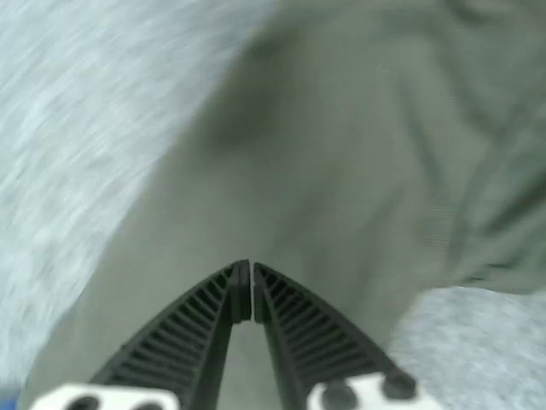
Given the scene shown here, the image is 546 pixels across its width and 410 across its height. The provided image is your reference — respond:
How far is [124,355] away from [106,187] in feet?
0.503

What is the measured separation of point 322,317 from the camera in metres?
0.102

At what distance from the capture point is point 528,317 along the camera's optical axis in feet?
0.652

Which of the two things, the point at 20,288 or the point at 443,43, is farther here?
the point at 20,288

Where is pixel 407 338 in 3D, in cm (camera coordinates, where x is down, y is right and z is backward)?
(7.1, 7.3, -20.7)

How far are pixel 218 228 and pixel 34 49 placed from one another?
0.477 feet

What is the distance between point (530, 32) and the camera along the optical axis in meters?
0.189

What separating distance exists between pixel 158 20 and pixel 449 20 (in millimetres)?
150

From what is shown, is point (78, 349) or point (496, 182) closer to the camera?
point (496, 182)

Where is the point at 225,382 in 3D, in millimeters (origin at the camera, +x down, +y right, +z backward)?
(100, -26, -220)

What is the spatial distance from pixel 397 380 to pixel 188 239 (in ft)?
0.515

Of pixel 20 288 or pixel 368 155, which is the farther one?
pixel 20 288

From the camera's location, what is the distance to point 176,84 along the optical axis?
0.690ft

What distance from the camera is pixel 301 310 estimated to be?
0.345ft

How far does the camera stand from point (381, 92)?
197 mm

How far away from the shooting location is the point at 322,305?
10.5 cm

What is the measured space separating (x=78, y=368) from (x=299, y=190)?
0.554ft

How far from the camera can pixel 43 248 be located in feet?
0.744

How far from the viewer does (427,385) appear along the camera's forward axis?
207 millimetres

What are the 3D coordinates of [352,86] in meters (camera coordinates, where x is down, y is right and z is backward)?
(-0.061, 0.042, -0.198)

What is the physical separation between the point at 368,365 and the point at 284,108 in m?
0.149
